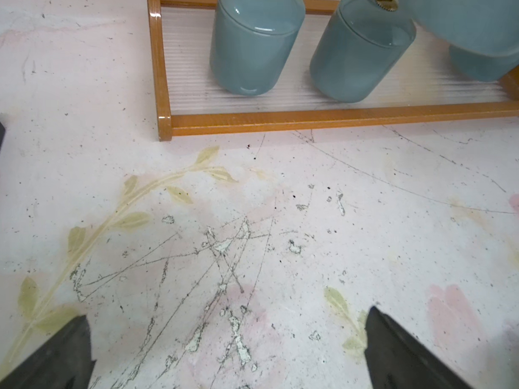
shift to point the fingers at the pale blue canister located at (480, 67): 31.4 centimeters to the right; 3.4 centimeters up.
the sage green canister located at (260, 5) depth along approach from the fingertips: 19.1 centimeters.
wrist-cam vertical offset from the tool axis to the sage green canister located at (260, 5): 9.5 centimeters up.
L/R offset from the jaws to the sage green canister located at (260, 5): 2.3 centimeters to the right.
forward gap from the fingertips along the tool axis to the pale blue canister located at (480, 67): 31.1 centimeters.
